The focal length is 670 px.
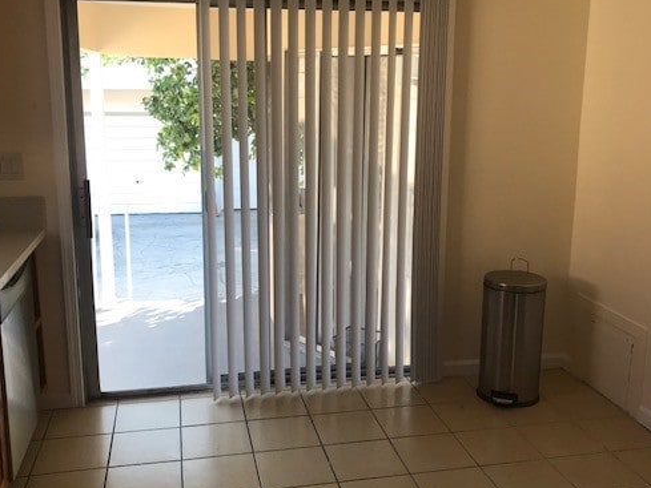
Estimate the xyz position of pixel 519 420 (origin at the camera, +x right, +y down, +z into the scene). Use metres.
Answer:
(0.93, 0.85, 3.19)

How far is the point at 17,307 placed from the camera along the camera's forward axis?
2.65 meters

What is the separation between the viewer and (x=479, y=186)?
3512mm

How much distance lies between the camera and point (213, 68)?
3.14 m

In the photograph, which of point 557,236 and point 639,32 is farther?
point 557,236

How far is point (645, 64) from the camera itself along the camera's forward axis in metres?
3.02

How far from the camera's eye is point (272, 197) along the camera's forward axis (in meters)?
3.21

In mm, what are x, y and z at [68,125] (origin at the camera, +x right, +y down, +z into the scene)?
(-1188, -548, 3074)

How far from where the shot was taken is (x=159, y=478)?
8.79 feet

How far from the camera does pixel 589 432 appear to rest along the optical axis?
307 cm

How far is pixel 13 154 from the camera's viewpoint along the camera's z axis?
3.01 m

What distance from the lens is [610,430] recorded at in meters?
3.09

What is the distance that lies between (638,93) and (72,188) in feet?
8.78

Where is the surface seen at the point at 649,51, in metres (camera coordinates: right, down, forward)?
(1.46, -0.87, 2.99)

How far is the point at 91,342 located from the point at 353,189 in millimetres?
1517

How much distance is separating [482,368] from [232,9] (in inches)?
84.3

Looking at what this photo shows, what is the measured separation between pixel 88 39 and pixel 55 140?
1268 mm

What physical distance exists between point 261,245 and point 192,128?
5.44 feet

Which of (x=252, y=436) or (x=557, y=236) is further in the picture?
(x=557, y=236)

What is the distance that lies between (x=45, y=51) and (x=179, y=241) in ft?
15.7
